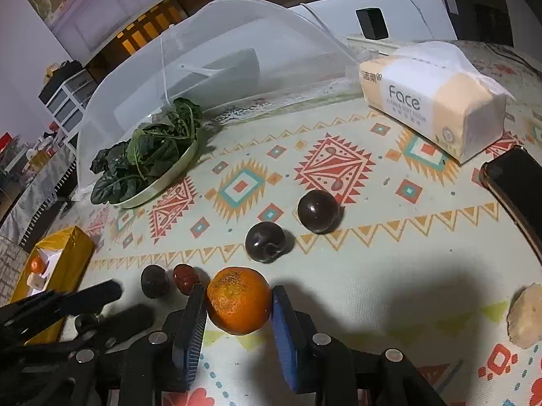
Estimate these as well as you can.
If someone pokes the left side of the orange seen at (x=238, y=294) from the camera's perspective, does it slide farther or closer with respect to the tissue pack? Closer
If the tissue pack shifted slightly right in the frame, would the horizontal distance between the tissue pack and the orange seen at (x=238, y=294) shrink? No
